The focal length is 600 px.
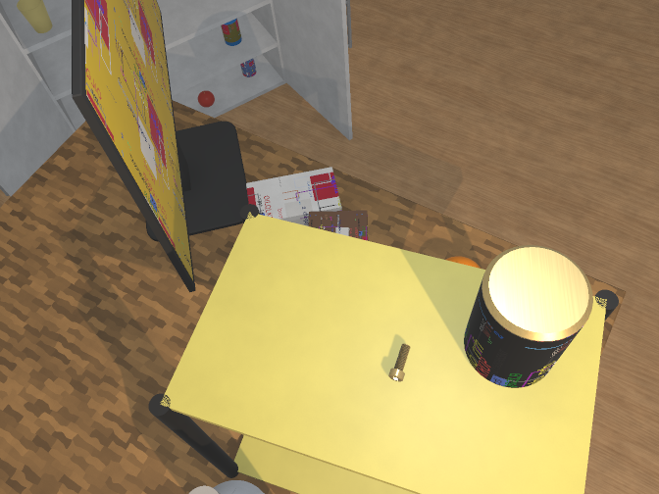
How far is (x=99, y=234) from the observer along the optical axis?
0.959 meters

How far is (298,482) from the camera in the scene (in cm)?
74.1

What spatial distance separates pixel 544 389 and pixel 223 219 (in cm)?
59.2

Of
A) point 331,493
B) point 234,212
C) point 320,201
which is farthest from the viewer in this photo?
point 234,212

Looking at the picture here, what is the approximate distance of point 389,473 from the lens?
18.33 inches

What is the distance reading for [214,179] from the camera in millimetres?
987

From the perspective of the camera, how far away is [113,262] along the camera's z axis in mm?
931

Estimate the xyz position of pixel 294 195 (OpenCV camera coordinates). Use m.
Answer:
(-0.052, -0.077, 0.892)

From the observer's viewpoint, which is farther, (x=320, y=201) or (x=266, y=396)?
(x=320, y=201)

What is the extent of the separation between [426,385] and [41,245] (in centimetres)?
71.9

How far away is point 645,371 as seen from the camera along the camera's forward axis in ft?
5.225

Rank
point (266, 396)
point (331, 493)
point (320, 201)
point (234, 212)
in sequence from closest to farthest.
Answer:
point (266, 396)
point (331, 493)
point (320, 201)
point (234, 212)

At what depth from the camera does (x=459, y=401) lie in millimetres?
490

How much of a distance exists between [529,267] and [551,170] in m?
1.638

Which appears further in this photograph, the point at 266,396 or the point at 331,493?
the point at 331,493

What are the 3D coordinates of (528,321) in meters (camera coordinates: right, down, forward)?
(0.133, 0.049, 0.405)

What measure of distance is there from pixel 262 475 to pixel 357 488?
11.9 cm

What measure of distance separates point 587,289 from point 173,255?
44.0 centimetres

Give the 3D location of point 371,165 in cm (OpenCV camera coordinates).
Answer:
(13.8, -27.2, 199.8)

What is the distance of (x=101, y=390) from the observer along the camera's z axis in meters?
0.826

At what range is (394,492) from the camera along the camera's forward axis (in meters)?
0.729

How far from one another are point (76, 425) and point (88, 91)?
1.676 feet

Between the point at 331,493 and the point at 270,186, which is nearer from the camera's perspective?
the point at 331,493
